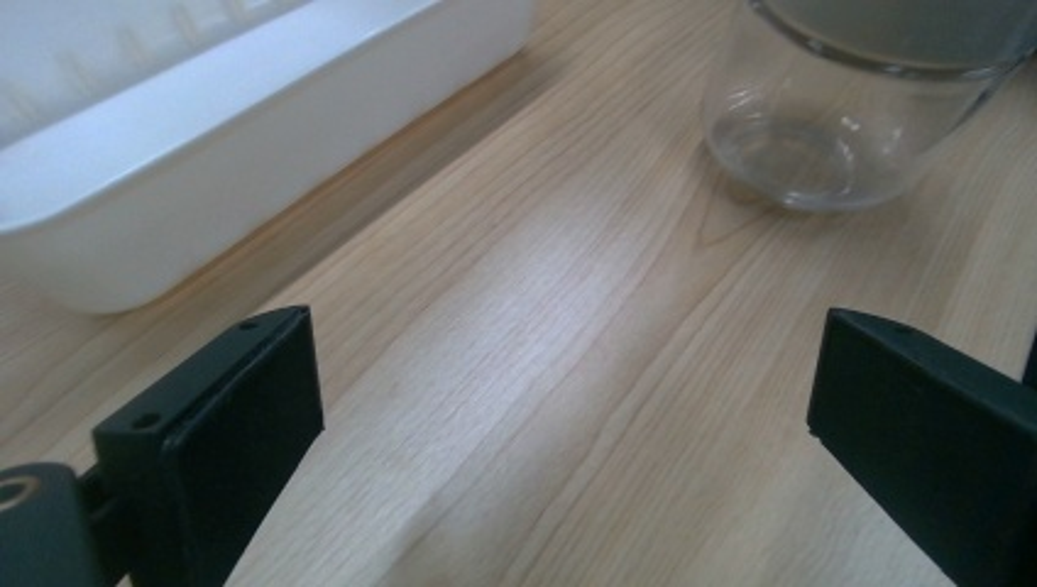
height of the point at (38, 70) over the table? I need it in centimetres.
1.9 cm
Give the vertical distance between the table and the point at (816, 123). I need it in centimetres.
3.8 cm
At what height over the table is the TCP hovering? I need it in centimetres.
4.7 cm
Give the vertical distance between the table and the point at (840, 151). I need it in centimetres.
2.9 cm
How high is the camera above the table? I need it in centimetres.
14.5 cm
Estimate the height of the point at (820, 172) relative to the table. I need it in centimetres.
2.0 cm
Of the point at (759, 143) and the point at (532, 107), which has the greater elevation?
the point at (759, 143)
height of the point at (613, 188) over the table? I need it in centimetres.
0.0 cm
